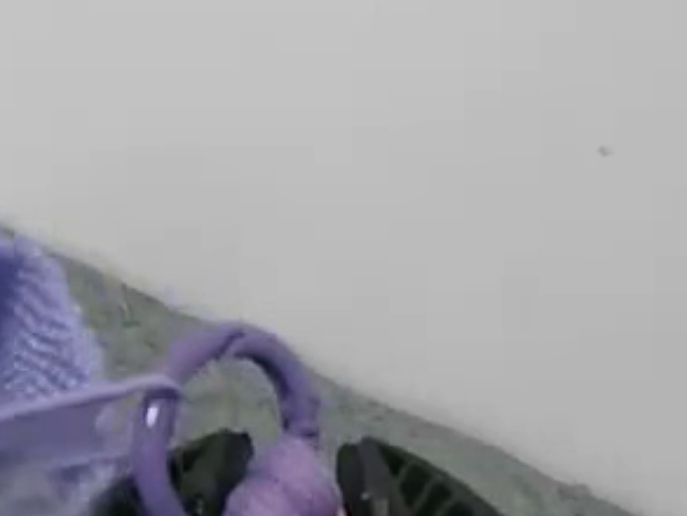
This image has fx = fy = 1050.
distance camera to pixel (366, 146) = 342 mm
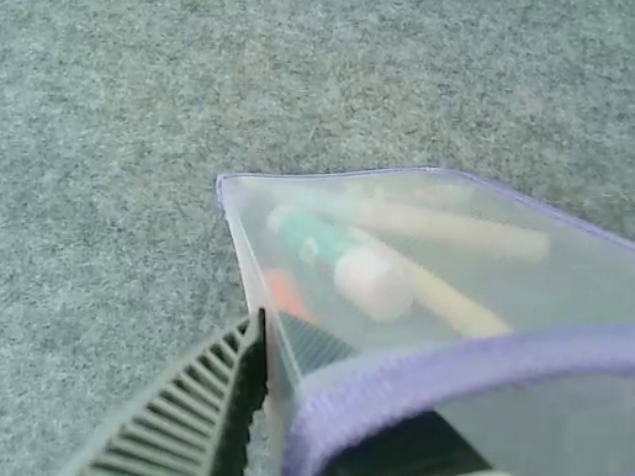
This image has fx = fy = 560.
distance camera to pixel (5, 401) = 250 mm
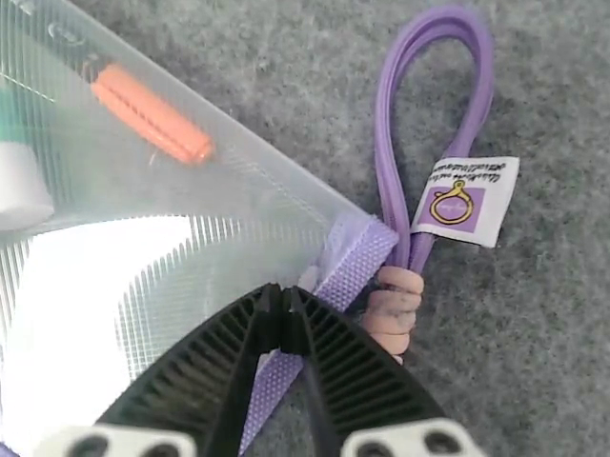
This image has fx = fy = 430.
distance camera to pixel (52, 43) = 163 mm
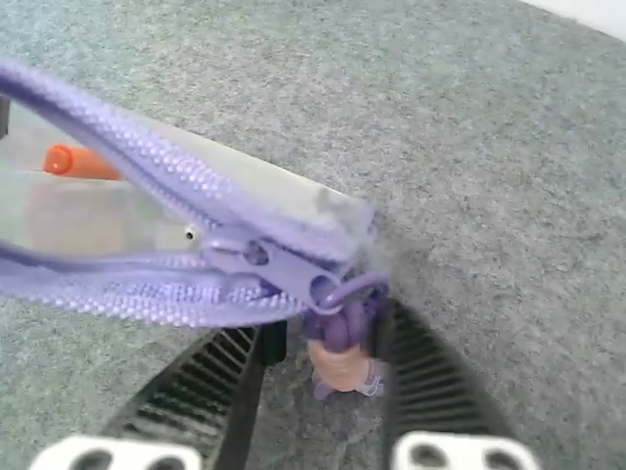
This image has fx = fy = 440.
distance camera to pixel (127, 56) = 374 mm
